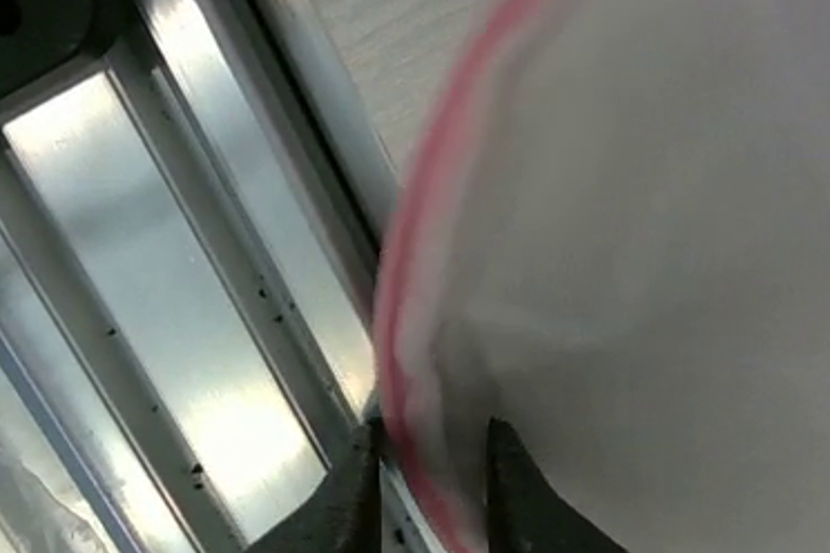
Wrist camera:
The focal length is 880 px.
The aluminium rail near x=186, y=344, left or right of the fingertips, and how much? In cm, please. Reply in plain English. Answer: 4.1 cm to the left, roughly.
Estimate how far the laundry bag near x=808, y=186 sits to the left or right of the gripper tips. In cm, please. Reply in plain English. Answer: Something like 5.5 cm to the right.
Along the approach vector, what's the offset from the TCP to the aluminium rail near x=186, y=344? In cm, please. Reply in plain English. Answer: Still 1.0 cm.
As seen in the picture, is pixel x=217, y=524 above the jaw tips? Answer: No.
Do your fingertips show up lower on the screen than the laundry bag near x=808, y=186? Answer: Yes.
